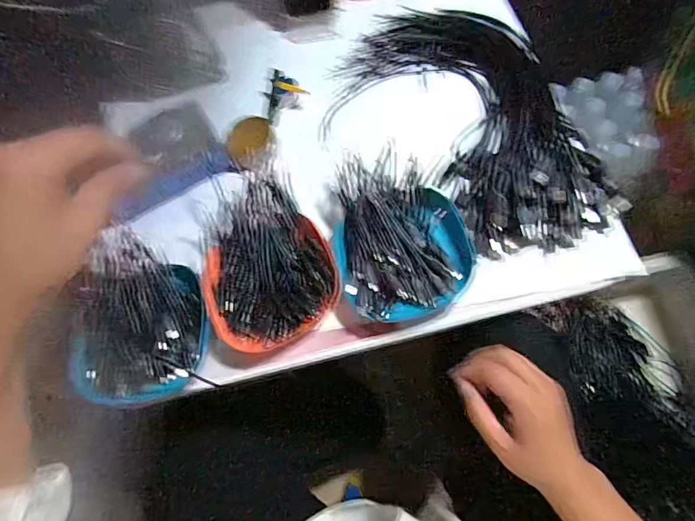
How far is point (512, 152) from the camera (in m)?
0.474
